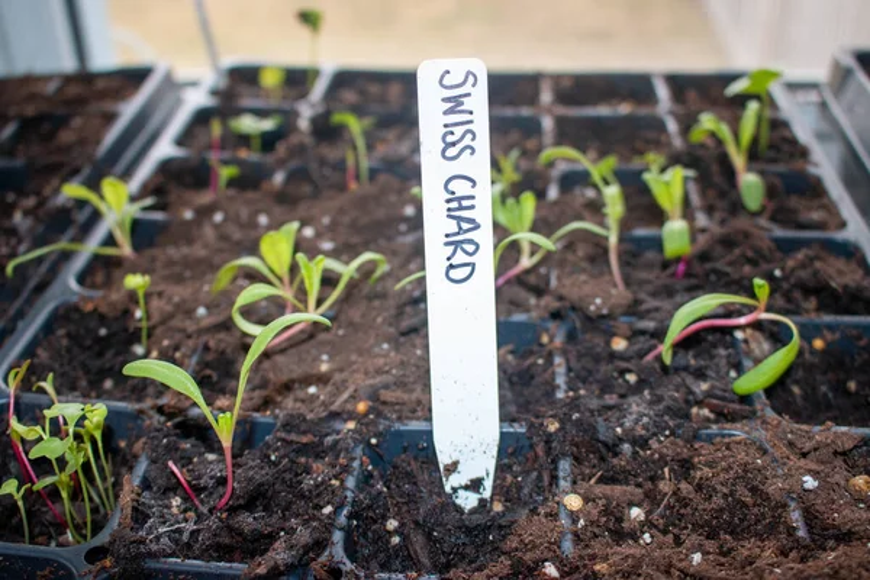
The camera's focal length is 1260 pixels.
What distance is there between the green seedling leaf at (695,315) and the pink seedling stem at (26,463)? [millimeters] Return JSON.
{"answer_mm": 168}
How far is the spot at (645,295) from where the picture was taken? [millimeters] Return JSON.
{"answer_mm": 354}
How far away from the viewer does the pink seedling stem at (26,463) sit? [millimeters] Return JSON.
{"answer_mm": 304}
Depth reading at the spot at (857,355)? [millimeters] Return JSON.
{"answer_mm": 341}
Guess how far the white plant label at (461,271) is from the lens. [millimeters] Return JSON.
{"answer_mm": 278}
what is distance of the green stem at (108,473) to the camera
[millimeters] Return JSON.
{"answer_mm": 311}
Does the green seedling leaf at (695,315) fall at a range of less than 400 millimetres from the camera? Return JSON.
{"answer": true}
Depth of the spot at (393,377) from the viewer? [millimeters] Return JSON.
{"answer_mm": 326}
